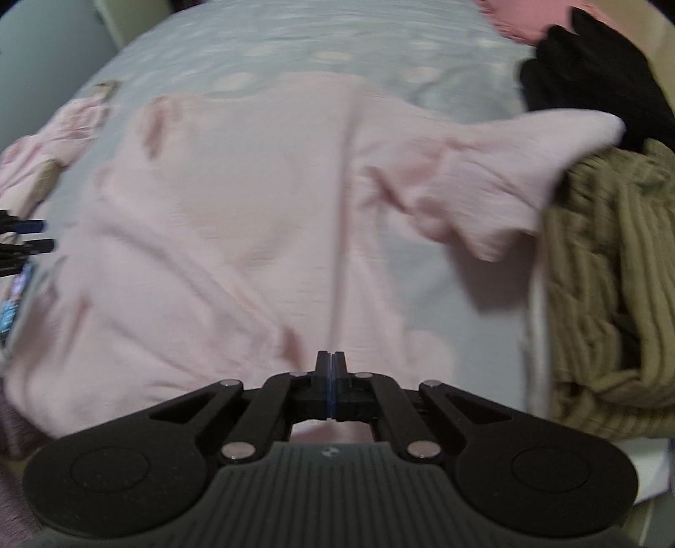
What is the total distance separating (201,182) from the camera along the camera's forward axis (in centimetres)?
34.9

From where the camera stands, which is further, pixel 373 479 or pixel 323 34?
pixel 323 34

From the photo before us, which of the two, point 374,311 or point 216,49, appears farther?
point 216,49

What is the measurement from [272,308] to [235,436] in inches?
8.32

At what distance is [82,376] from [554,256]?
432 mm

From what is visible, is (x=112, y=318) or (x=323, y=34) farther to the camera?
(x=323, y=34)

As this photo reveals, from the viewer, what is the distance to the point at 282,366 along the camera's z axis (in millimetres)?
238

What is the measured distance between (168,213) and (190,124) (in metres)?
0.198

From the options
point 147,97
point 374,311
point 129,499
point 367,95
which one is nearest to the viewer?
point 129,499

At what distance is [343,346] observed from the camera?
0.824 feet

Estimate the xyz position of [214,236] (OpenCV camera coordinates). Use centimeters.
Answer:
(-12.2, -5.1, 31.3)

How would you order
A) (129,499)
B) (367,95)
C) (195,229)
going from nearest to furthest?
(129,499) → (195,229) → (367,95)

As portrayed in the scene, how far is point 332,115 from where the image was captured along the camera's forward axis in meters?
0.376

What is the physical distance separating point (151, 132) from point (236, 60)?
0.871 ft

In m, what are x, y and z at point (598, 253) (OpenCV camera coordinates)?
(0.148, -0.017, 0.128)

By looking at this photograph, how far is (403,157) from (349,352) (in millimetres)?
209

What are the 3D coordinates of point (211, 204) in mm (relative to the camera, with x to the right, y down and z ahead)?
(-135, -91, 332)

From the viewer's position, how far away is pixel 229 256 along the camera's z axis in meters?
0.299

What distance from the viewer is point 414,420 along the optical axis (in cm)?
6.9

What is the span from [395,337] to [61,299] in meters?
0.379

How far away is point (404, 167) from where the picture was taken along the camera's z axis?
30.7cm

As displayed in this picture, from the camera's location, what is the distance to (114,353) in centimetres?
26.1

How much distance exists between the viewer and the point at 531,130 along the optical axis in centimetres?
16.3
